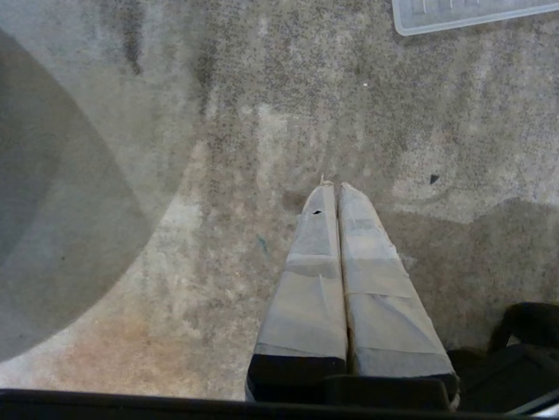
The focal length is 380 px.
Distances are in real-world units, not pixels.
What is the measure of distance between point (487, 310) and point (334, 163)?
31.4cm

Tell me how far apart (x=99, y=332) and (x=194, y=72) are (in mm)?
405

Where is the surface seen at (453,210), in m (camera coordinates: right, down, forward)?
(0.243, 0.001, 0.510)

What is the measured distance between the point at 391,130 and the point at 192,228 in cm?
30.5

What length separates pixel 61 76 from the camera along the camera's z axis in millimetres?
511

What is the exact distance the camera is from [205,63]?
1.627 ft

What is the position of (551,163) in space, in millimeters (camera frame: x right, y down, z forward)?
(373, -64, 491)

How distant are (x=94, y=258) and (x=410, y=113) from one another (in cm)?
48.8

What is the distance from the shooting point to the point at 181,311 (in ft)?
1.836

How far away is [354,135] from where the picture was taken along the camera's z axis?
1.644 feet

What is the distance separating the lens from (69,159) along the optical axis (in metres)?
0.531

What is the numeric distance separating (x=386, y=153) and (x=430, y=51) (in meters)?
0.140

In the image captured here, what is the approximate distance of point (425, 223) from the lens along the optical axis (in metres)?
0.516

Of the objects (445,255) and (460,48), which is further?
(445,255)

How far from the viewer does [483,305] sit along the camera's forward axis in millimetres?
530

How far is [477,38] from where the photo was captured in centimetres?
47.0

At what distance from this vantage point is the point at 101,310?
568 mm

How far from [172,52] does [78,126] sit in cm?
16.3

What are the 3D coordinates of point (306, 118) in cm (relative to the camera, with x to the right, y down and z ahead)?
(3.7, -12.2, 50.1)
